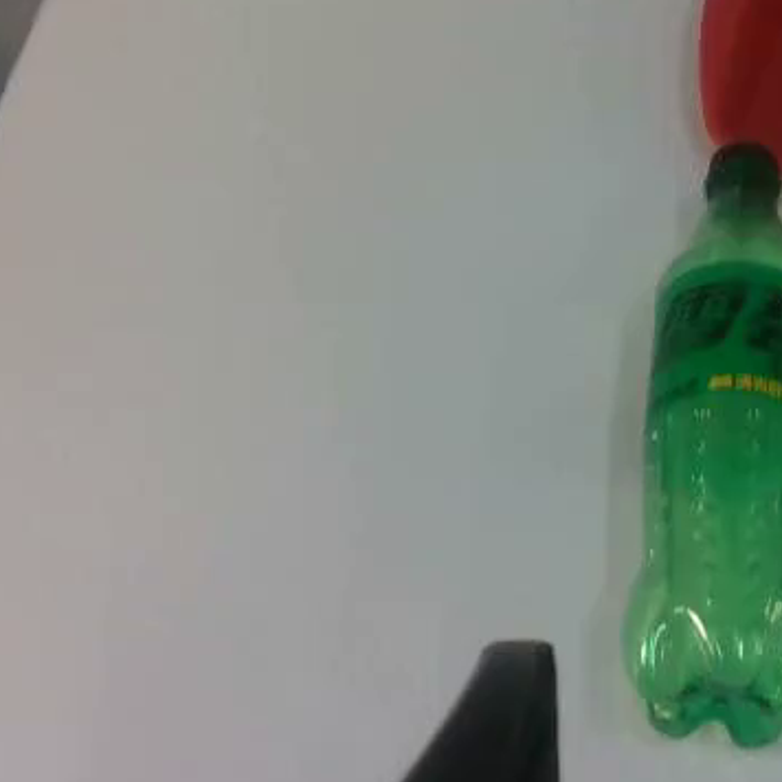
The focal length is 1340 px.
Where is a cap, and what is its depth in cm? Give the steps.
Location: (743, 168)
Opposite edges: (708, 172), (778, 172)
Apparent span = 778 − 708 = 70 px
True span ≈ 2.8 cm
Distance = focal length × true span / apparent span = 1340 × 2.8 / 70 = 53.6 cm
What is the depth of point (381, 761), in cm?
41.7
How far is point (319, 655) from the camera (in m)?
0.442
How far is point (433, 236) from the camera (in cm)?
56.7
